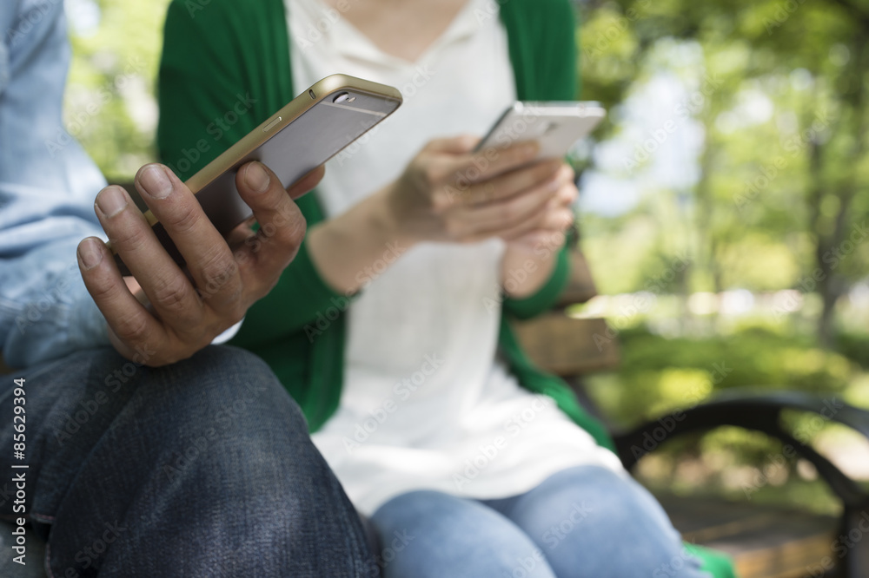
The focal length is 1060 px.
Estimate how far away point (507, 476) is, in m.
0.629
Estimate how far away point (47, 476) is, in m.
0.478
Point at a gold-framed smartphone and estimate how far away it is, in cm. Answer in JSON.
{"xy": [284, 147], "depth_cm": 45.0}
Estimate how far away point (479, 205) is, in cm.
65.8
